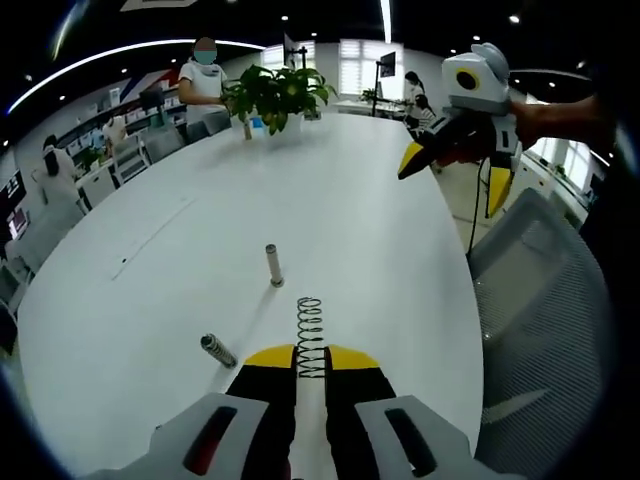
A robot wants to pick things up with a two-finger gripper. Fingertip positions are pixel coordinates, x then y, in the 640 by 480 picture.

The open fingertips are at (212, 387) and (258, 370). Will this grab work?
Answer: No

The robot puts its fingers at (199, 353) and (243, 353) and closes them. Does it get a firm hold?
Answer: Yes

